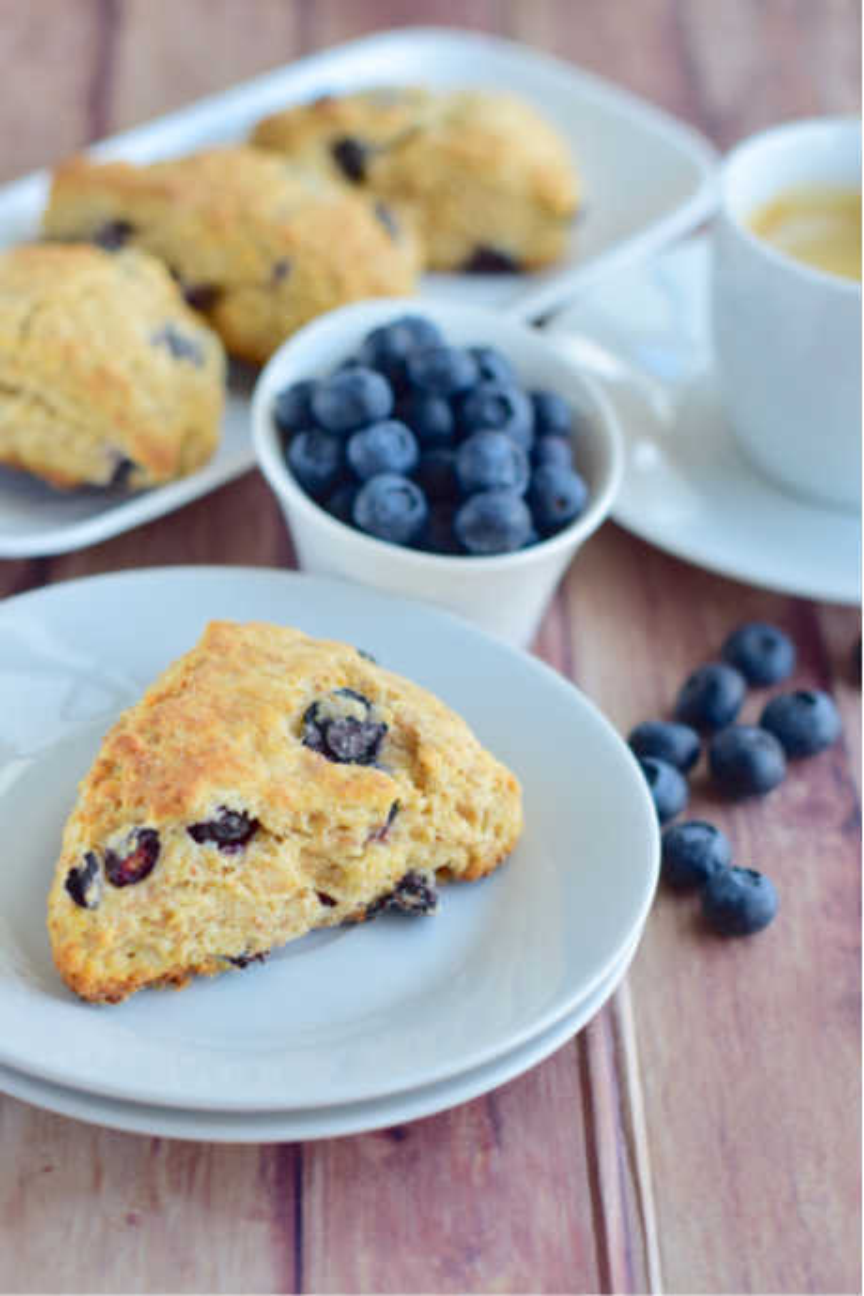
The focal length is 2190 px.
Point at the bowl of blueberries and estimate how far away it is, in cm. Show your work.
Position in the image: (436, 457)
Endpoints: (263, 374), (594, 528)
Size in the image = √((594 − 263)² + (528 − 374)²) = 365 px
Physical size ≈ 7.5 cm
Depth = focal length × physical size / size in the image = 2190 × 7.5 / 365 = 45.0 cm
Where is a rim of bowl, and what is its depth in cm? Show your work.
Position in the image: (406, 553)
Endpoints: (252, 402), (620, 481)
Size in the image = √((620 − 252)² + (481 − 402)²) = 376 px
Physical size ≈ 7.8 cm
Depth = focal length × physical size / size in the image = 2190 × 7.8 / 376 = 45.4 cm
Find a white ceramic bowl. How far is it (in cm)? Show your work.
Position in the image: (410, 570)
Endpoints: (275, 355), (568, 562)
Size in the image = √((568 − 275)² + (562 − 355)²) = 359 px
Physical size ≈ 7.4 cm
Depth = focal length × physical size / size in the image = 2190 × 7.4 / 359 = 45.1 cm
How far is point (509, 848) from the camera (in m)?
0.401
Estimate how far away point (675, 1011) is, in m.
0.404
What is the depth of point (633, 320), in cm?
54.9
